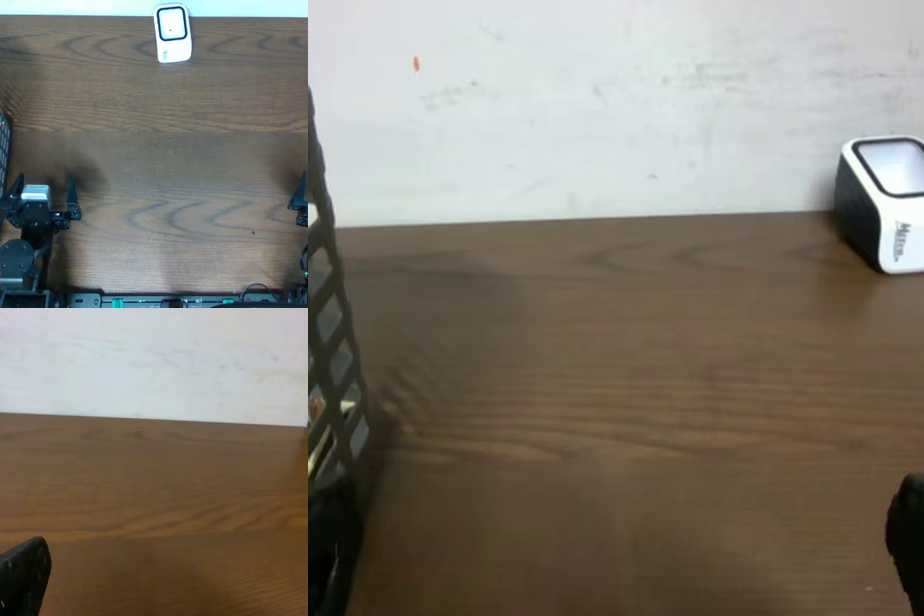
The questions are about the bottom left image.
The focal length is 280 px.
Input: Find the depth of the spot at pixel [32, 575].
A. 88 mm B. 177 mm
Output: A.
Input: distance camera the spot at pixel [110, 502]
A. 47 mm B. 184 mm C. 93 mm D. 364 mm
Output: D.
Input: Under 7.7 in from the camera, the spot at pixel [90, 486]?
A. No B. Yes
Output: A.
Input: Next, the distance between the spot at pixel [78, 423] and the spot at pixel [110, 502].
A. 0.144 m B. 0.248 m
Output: B.
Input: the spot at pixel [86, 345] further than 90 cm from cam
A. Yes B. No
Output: B.
